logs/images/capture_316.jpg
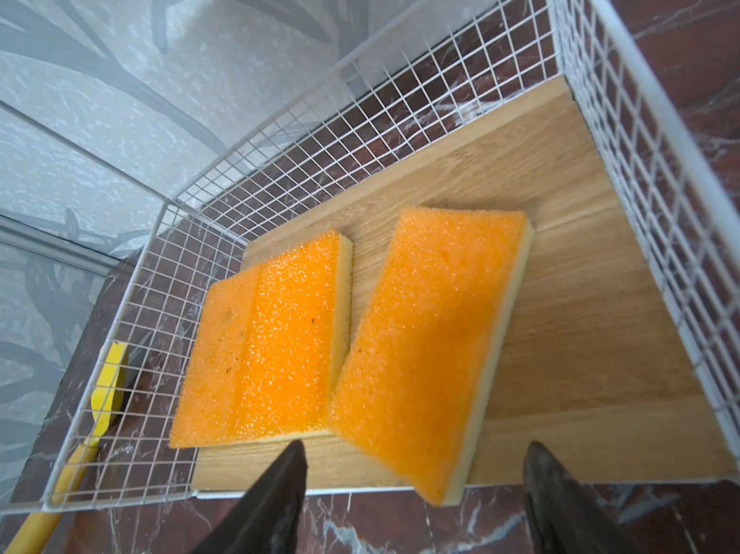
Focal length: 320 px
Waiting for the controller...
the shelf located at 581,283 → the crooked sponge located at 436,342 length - 3 inches
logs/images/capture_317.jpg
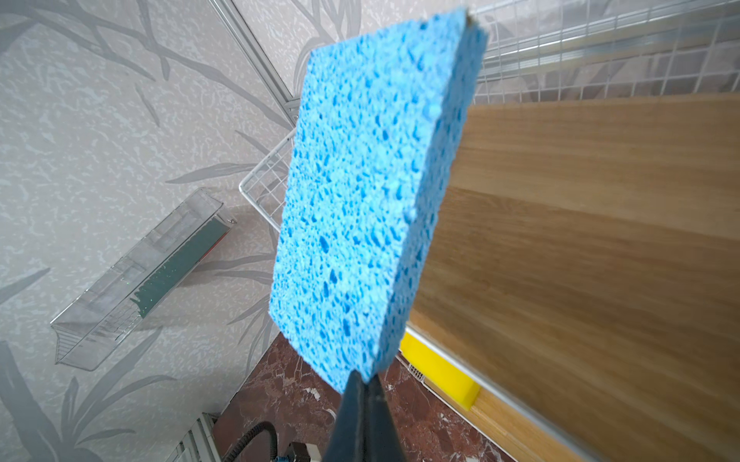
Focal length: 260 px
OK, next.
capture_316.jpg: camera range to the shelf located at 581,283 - 5 inches
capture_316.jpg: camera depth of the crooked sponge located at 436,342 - 6 inches
